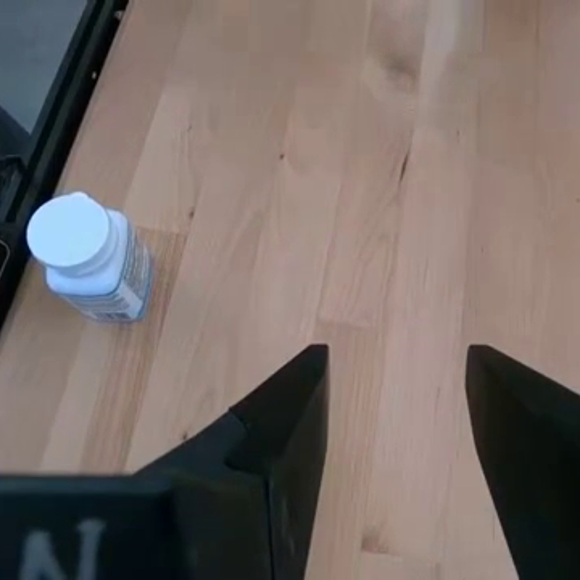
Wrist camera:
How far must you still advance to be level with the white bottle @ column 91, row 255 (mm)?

~151 millimeters

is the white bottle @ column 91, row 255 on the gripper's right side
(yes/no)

no

